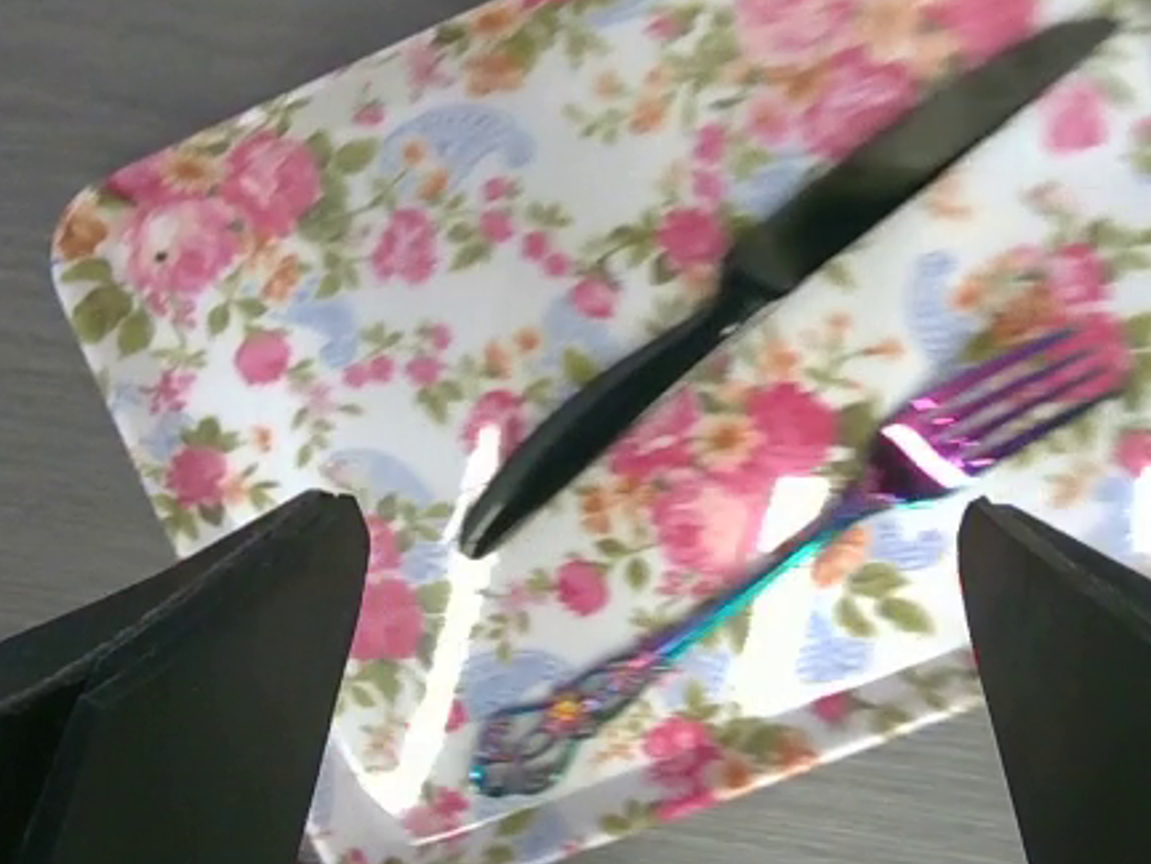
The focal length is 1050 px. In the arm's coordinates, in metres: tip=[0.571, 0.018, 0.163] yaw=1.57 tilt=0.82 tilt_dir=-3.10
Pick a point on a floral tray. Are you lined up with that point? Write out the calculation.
Floral tray: at (123, 249)
Spot straight below the gripper: (685, 426)
Error right in the picture ≈ -0.152 m
Error up in the picture ≈ 0.048 m
Picture right, in the arm's axes = (cos(yaw), sin(yaw)) = (cos(1.57), sin(1.57)) = (0.001, 1.000)
Picture up, in the arm's axes = (-sin(yaw), cos(yaw)) = (-1.000, 0.001)
Move = error right × picture right + error up × picture up = -0.152 × (0.001, 1.000) + 0.048 × (-1.000, 0.001) = (-0.048, -0.152) m
New position = tip + move = (0.571, 0.018) + (-0.048, -0.152) = (0.523, -0.134) m
Length of the move = √((-0.048)² + (-0.152)²) = 0.159 m
Lined up (within 0.02 m)? 0.159 ≥ 0.02, so no
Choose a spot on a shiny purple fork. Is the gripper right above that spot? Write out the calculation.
Shiny purple fork: at (893, 476)
Spot straight below the gripper: (685, 426)
Error right in the picture ≈ 0.056 m
Error up in the picture ≈ -0.013 m
Picture right, in the arm's axes = (cos(yaw), sin(yaw)) = (cos(1.57), sin(1.57)) = (0.001, 1.000)
Picture up, in the arm's axes = (-sin(yaw), cos(yaw)) = (-1.000, 0.001)
Move = error right × picture right + error up × picture up = 0.056 × (0.001, 1.000) + (-0.013) × (-1.000, 0.001) = (0.013, 0.056) m
New position = tip + move = (0.571, 0.018) + (0.013, 0.056) = (0.584, 0.074) m
Length of the move = √(0.013² + 0.056²) = 0.057 m
Lined up (within 0.02 m)? 0.057 ≥ 0.02, so no
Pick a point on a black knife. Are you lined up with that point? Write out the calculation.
Black knife: at (760, 276)
Spot straight below the gripper: (685, 426)
Error right in the picture ≈ 0.020 m
Error up in the picture ≈ 0.040 m
Picture right, in the arm's axes = (cos(yaw), sin(yaw)) = (cos(1.57), sin(1.57)) = (0.001, 1.000)
Picture up, in the arm's axes = (-sin(yaw), cos(yaw)) = (-1.000, 0.001)
Move = error right × picture right + error up × picture up = 0.020 × (0.001, 1.000) + 0.040 × (-1.000, 0.001) = (-0.040, 0.020) m
New position = tip + move = (0.571, 0.018) + (-0.040, 0.020) = (0.531, 0.038) m
Length of the move = √((-0.040)² + 0.020²) = 0.045 m
Lined up (within 0.02 m)? 0.045 ≥ 0.02, so no
